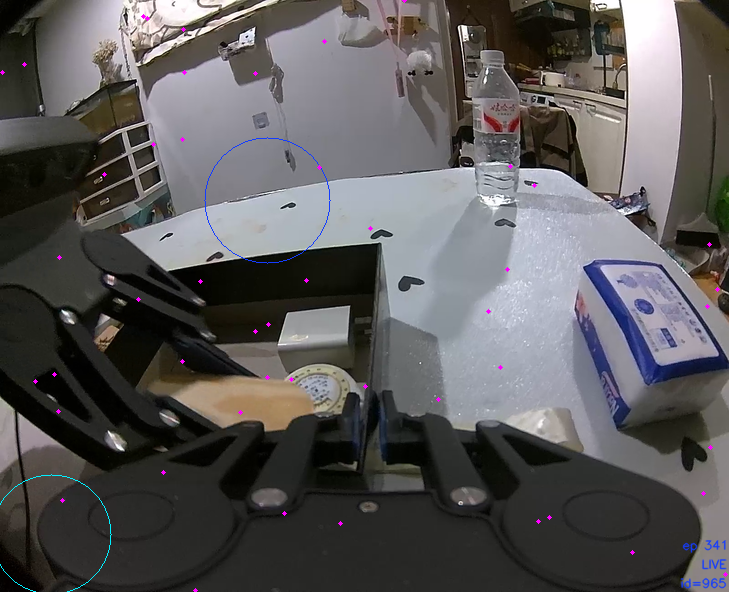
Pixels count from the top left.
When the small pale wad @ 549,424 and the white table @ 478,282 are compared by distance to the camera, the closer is the small pale wad.
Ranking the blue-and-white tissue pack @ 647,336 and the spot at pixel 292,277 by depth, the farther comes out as the spot at pixel 292,277.
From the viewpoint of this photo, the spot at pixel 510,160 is 40.6 centimeters away.
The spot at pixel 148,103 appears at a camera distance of 92.5 centimeters.
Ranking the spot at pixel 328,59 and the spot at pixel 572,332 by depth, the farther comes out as the spot at pixel 328,59.
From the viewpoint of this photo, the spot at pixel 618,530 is 3.7 centimeters away.
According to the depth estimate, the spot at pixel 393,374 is 23.7 centimeters from the camera.
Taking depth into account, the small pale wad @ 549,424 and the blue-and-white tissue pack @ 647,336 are 8.1 centimeters apart.
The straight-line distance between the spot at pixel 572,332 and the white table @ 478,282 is 10.2 centimeters.
